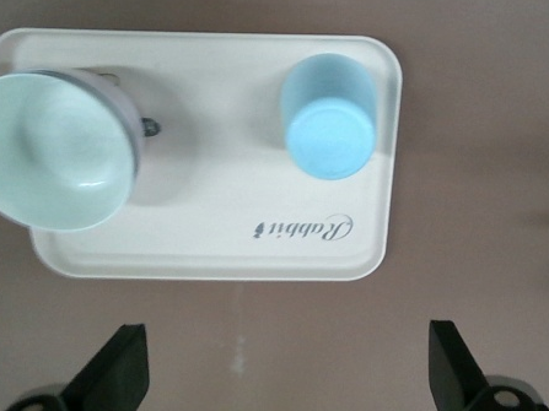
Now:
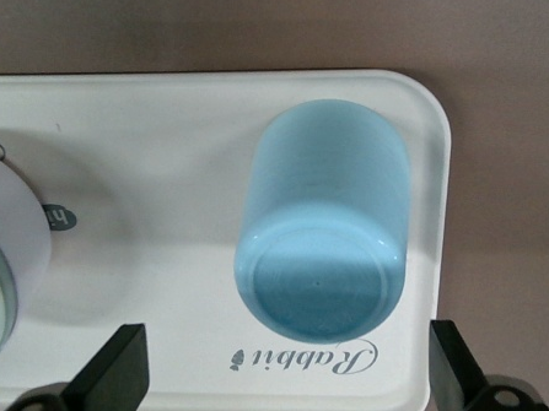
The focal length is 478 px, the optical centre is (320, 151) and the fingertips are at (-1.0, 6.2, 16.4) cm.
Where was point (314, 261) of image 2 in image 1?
[329, 128]
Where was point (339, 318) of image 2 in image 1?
[341, 163]
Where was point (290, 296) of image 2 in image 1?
[316, 150]
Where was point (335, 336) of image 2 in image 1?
[338, 175]
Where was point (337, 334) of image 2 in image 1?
[339, 173]
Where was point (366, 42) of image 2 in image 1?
[354, 20]
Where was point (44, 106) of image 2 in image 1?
[149, 51]
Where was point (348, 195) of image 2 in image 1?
[348, 95]
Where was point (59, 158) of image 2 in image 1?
[154, 87]
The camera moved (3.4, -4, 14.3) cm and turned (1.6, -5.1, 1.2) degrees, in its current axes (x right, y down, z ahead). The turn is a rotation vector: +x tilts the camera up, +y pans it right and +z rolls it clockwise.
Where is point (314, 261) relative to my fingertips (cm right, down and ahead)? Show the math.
Same point in image 1: (329, 128)
Lens distortion: small
Corrected for the turn = (329, 128) rotated by (-1.6, 5.1, -1.2) degrees = (371, 141)
Disparity in y = 141 - 261 = -120 px
Pixels from centre = 141 - 151 = -10 px
Depth = (focal length · move down - pixels from centre · move ahead) / disparity = (478 · (-4) - (-10) · 14.3) / (-120) = (-1912 - (-143)) / (-120) = -1769 / (-120) = 14.7 cm
Right of the camera = (x - centre x) · depth / focal length = (314 - 320) · 14.7 / 478 = -0.2 cm
Down from the camera = (y - centre y) · depth / focal length = (261 - 151) · 14.7 / 478 = 3.4 cm
From the fingertips = (right, down, depth) - fingertips = (-0.2, 3.4, 14.7) - (-1.0, 6.2, 16.4) = (0.8, -2.8, -1.7) cm
Would closing now pinch that exact spot? no
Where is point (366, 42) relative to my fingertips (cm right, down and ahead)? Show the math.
Same point in image 1: (354, 20)
Lens distortion: small
Corrected for the turn = (354, 20) rotated by (-1.6, 5.1, -1.2) degrees = (394, 32)
Disparity in x = 394 - 366 = 28 px
Pixels from centre = 394 - 320 = 74 px
Depth = (focal length · move right - pixels from centre · move ahead) / disparity = (478 · 3.4 - 74 · 14.3) / 28 = (1625.2 - 1058.2) / 28 = 567 / 28 = 20.2 cm
Right of the camera = (x - centre x) · depth / focal length = (366 - 320) · 20.2 / 478 = 1.9 cm
Down from the camera = (y - centre y) · depth / focal length = (42 - 151) · 20.2 / 478 = -4.6 cm
From the fingertips = (right, down, depth) - fingertips = (1.9, -4.6, 20.2) - (-1.0, 6.2, 16.4) = (2.9, -10.8, 3.8) cm
Would closing now pinch that exact spot? no
